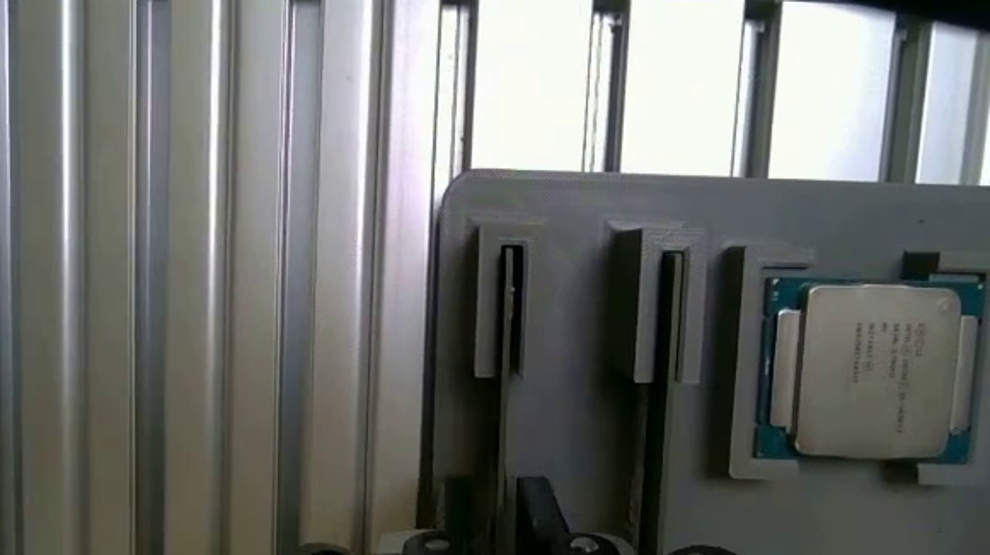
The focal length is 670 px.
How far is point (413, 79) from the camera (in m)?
0.175
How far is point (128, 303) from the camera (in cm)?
18.1
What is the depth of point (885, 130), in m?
0.177
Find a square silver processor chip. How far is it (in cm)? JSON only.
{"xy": [878, 341], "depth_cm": 16.0}
